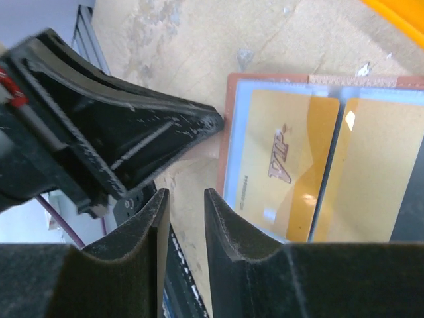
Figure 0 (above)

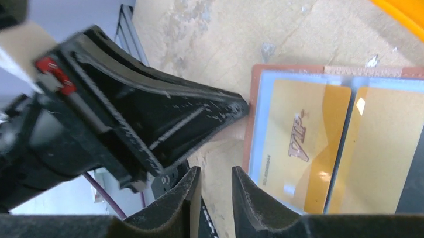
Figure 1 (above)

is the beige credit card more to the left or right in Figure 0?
right
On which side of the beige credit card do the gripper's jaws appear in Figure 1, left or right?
left
